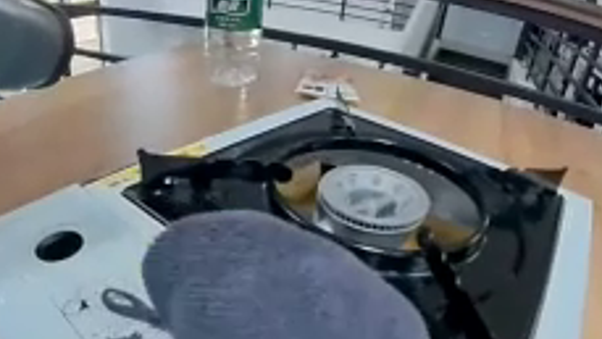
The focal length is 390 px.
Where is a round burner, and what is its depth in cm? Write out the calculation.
Location: (379, 195)
Endpoints: (316, 190), (424, 223)
Span in the image = sqrt((424 - 316)^2 + (223 - 190)^2) = 113 px
Actual span ≈ 6.4 cm
Distance from the camera = focal length * actual span / span in the image = 390 * 6.4 / 113 = 22.1 cm
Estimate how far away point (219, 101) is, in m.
0.562
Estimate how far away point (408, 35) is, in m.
4.582
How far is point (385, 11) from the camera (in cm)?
530.1
